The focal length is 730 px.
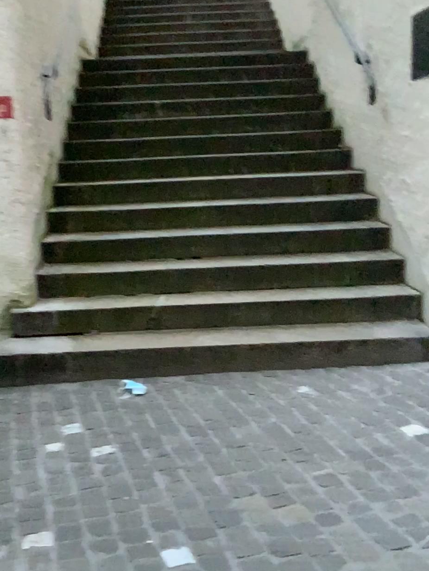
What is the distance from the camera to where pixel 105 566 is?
7.62 ft

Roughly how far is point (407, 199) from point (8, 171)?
8.20 feet

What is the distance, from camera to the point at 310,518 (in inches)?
101

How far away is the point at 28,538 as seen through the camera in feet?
8.17

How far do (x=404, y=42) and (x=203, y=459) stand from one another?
2950mm

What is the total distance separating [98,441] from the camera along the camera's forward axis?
323 cm

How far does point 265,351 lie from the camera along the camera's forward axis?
13.6 ft

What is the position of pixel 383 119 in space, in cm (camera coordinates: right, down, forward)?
(113, -112, 498)

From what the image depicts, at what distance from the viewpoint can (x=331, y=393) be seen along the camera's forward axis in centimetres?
370

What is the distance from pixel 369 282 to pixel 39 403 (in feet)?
7.23

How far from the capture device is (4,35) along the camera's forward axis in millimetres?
4253

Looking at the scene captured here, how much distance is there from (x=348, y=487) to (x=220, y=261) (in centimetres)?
230

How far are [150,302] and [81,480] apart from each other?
5.63ft

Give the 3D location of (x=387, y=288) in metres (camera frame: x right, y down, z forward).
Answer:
(1.07, 0.02, 4.59)

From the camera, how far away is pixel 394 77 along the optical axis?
4762 mm

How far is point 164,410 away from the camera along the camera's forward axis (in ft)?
11.6

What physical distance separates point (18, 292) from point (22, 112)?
1110 mm

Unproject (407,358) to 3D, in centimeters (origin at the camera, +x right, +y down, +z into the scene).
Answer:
(106, 40, 407)
